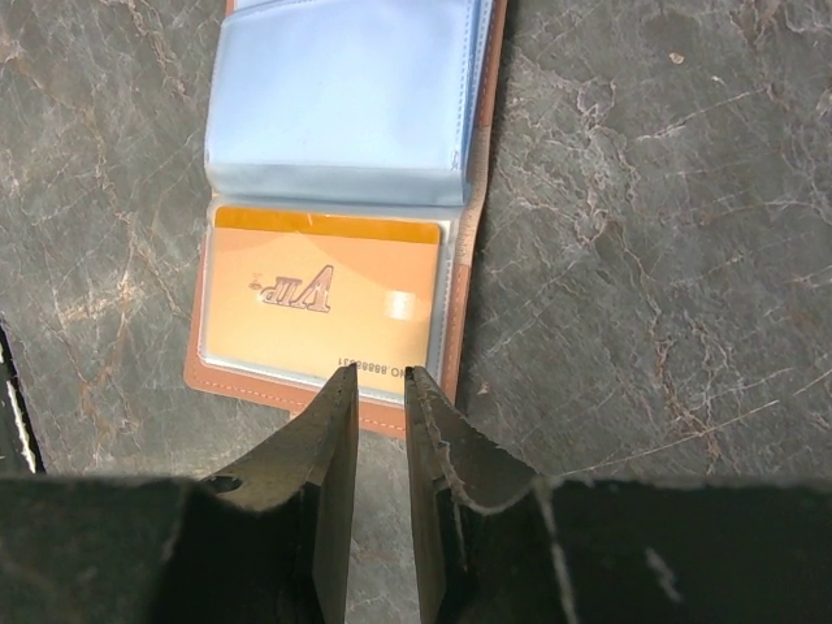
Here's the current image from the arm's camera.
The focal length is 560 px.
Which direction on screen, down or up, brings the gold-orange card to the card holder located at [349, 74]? up
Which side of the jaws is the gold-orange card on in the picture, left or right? left
